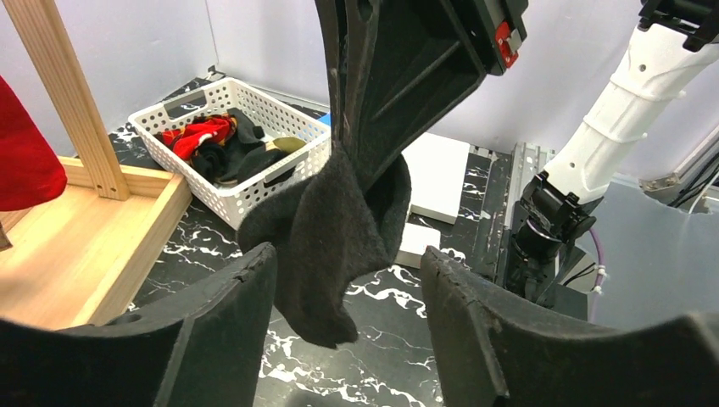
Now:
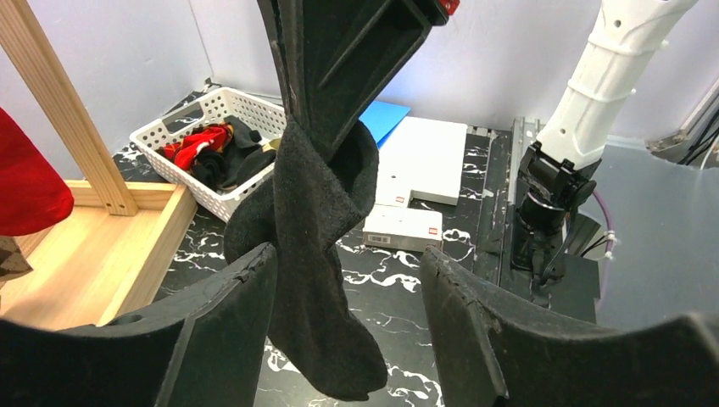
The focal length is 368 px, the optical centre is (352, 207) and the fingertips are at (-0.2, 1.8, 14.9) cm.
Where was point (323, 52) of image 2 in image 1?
[381, 86]
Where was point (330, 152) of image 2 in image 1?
[370, 181]
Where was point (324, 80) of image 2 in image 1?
[378, 113]
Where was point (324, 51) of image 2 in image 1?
[382, 86]
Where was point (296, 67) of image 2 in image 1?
[355, 100]
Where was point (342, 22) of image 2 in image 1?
[404, 60]
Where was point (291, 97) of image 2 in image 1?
[343, 126]
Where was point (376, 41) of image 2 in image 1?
[430, 82]
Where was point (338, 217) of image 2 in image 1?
[368, 258]
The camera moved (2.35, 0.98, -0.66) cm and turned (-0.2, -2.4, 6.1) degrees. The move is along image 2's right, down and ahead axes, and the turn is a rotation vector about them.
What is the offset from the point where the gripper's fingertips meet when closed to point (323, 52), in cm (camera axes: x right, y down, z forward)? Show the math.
In image 1: (381, 86)
Lens distortion: small
Corrected for the turn = (381, 86) rotated by (0.2, 2.4, -6.1) degrees = (383, 81)
Shift in x = 383 − 323 = 60 px
Pixels from centre = 383 − 352 = 31 px
Depth = (focal length × move right − pixels from centre × move ahead) ÷ shift = (368 × 2.35 − 31 × (-0.66)) ÷ 60 = (864.8 − (-20.46)) ÷ 60 = 885.26 ÷ 60 = 14.8 cm
Right of the camera = (x − centre x) × depth ÷ focal length = (323 − 352) × 14.8 ÷ 368 = -1.2 cm
Down from the camera = (y − centre y) × depth ÷ focal length = (52 − 207) × 14.8 ÷ 368 = -6.2 cm
From the fingertips = (right, down, depth) − fingertips = (-1.2, -6.2, 14.8) − (-0.2, 1.8, 14.9) = (-1.0, -8.0, -0.1) cm
Between the fingers? no
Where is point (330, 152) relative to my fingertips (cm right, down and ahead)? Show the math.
In image 1: (370, 181)
Lens distortion: small
Corrected for the turn = (370, 181) rotated by (0.2, 2.4, -6.1) degrees = (383, 177)
Shift in x = 383 − 330 = 53 px
Pixels from centre = 383 − 352 = 31 px
Depth = (focal length × move right − pixels from centre × move ahead) ÷ shift = (368 × 2.35 − 31 × (-0.66)) ÷ 53 = (864.8 − (-20.46)) ÷ 53 = 885.26 ÷ 53 = 16.7 cm
Right of the camera = (x − centre x) × depth ÷ focal length = (330 − 352) × 16.7 ÷ 368 = -1.0 cm
Down from the camera = (y − centre y) × depth ÷ focal length = (152 − 207) × 16.7 ÷ 368 = -2.5 cm
From the fingertips = (right, down, depth) − fingertips = (-1.0, -2.5, 16.7) − (-0.2, 1.8, 14.9) = (-0.8, -4.3, 1.8) cm
Between the fingers? no
